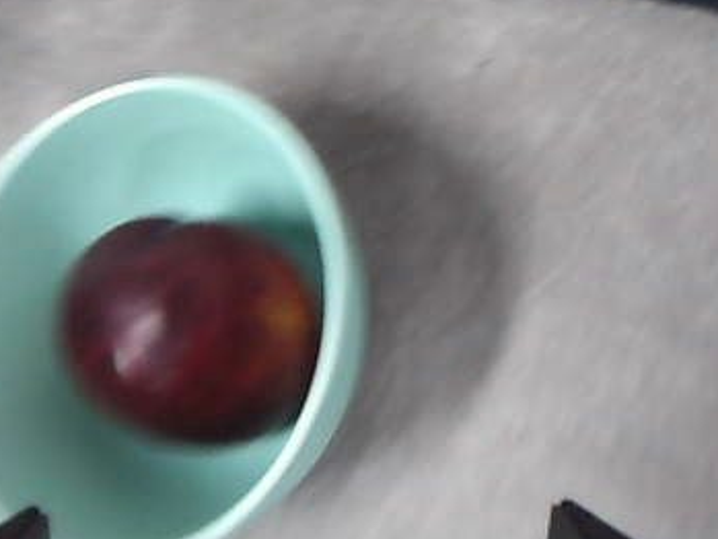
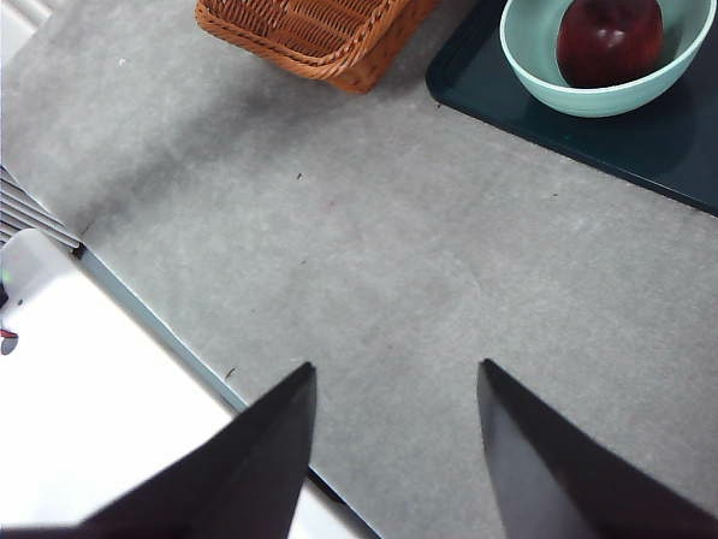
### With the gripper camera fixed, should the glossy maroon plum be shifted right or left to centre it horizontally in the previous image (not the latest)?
right

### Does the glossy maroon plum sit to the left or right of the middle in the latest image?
right

